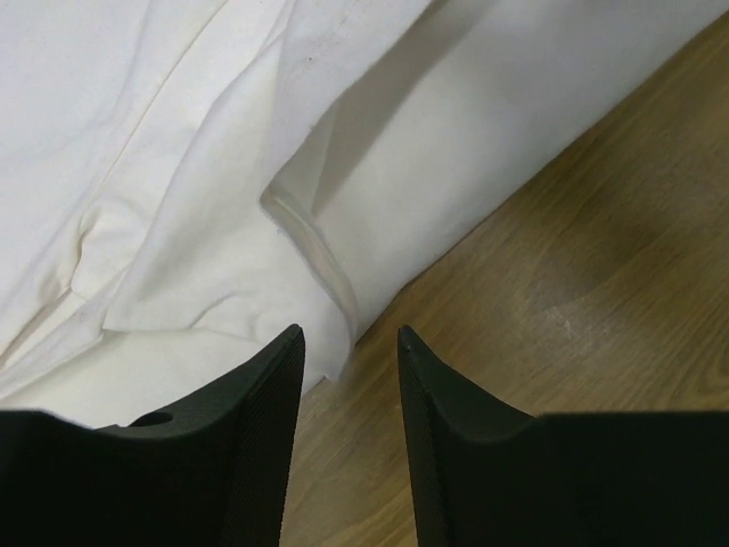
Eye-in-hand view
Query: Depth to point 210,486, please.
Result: I'd estimate 0.063 meters.
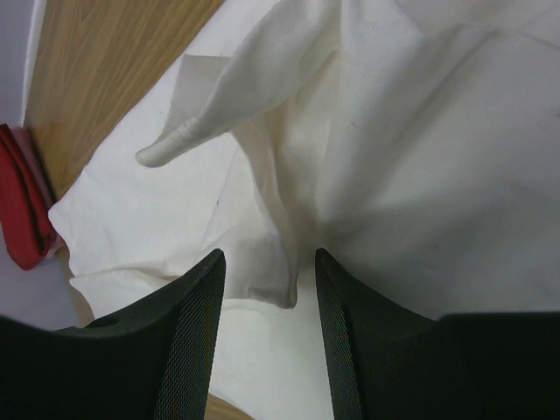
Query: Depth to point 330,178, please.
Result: I'd estimate 0.138 meters.
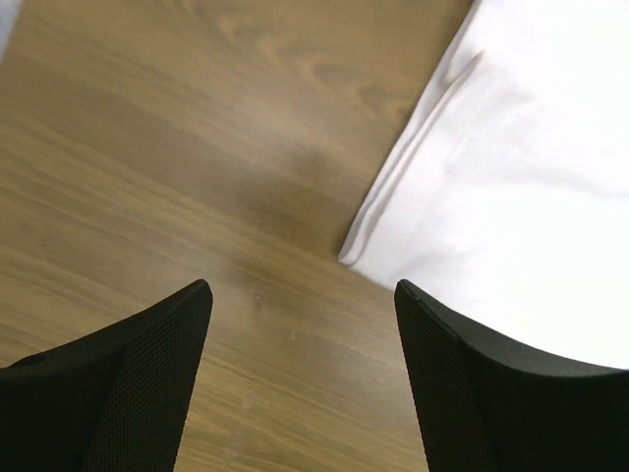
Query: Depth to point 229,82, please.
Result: I'd estimate 0.197 meters.
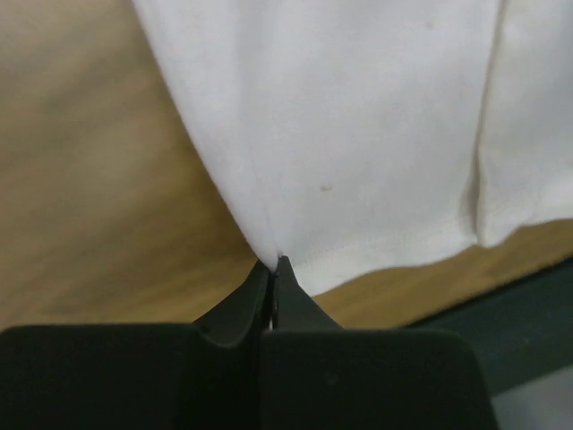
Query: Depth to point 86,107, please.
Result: I'd estimate 0.110 meters.
